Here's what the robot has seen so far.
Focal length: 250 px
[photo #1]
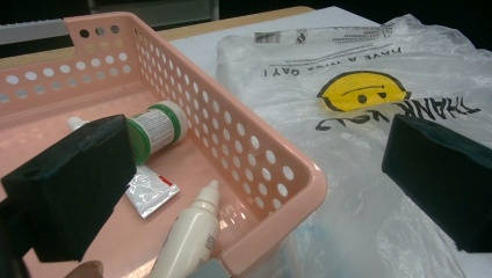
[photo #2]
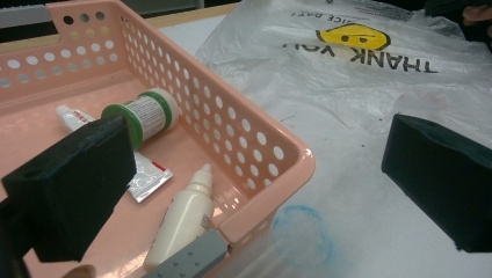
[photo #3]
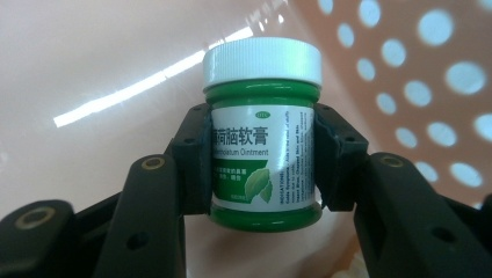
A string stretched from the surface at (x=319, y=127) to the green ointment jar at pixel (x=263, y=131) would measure 2.1 cm.
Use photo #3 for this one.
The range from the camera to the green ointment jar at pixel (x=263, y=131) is 7.8 cm.
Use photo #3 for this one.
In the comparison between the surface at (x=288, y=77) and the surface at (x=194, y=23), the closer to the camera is the surface at (x=288, y=77).
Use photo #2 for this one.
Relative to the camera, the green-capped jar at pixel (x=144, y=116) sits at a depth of 20.2 cm.
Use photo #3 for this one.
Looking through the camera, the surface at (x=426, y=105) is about 7.9 cm away.
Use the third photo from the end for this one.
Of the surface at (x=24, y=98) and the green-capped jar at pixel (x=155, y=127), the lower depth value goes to the green-capped jar at pixel (x=155, y=127).
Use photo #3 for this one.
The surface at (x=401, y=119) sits 9.2 cm from the camera.
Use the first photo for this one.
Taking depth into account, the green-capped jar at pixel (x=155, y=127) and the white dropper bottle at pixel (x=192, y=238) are 9.5 cm apart.
